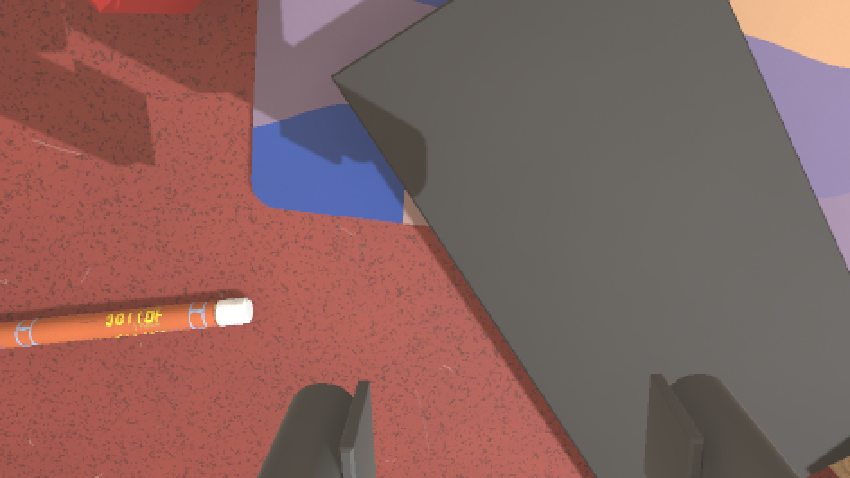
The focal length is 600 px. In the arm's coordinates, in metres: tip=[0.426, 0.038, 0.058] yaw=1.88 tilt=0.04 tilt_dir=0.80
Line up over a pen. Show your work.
Pen: at (124, 322)
Spot straight below the gripper: (481, 263)
Error right in the image ≈ -0.127 m
Error up in the image ≈ -0.024 m
Image right, in the arm's axes = (cos(yaw), sin(yaw)) = (cos(1.88), sin(1.88)) = (-0.304, 0.953)
Image up, in the arm's axes = (-sin(yaw), cos(yaw)) = (-0.953, -0.304)
Move = error right · image right + error up · image up = -0.127 · (-0.304, 0.953) + (-0.024) · (-0.953, -0.304) = (0.061, -0.114) m
Goal = tip + move = (0.426, 0.038) + (0.061, -0.114) = (0.487, -0.076) m
Distance to move = √(0.061² + (-0.114)²) = 0.129 m
Lined up already (within 0.02 m)? 0.129 ≥ 0.02, so no
